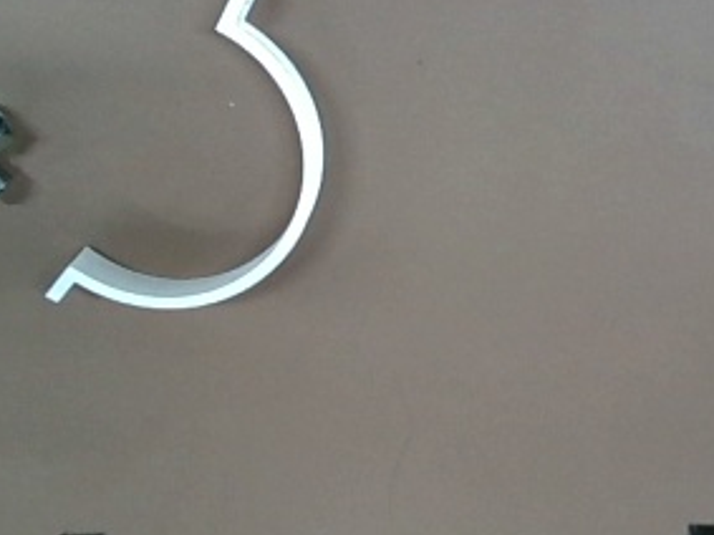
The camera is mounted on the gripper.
Input: depth from camera for pixel [367, 34]
Round it. Don't use digits.
Output: fifty centimetres
Input: Please tell me the depth of pixel [422, 513] as seen from the camera. Round it. Don't use digits.
Output: fifty-nine centimetres
Input: What's the depth of pixel [203, 241] in this frame? Round it. Don't use digits.
Output: fifty-four centimetres
Input: How far back from the lens is pixel [616, 410]? Round it. Don't use digits.
Output: fifty-six centimetres
Input: i need the depth for pixel [248, 102]
Round it. Don't use digits.
Output: fifty-two centimetres
Input: please estimate depth for pixel [432, 223]
Round it. Don't use digits.
Output: fifty-three centimetres
